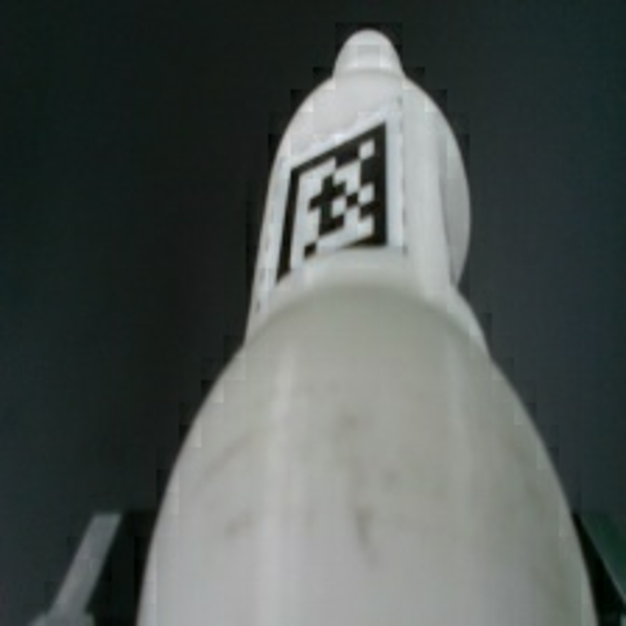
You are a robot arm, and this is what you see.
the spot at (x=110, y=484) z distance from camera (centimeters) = 19
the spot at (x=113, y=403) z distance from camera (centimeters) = 20
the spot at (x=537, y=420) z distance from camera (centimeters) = 23
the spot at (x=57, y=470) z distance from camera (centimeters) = 19
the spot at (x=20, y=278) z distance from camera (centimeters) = 20
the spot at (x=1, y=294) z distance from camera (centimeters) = 19
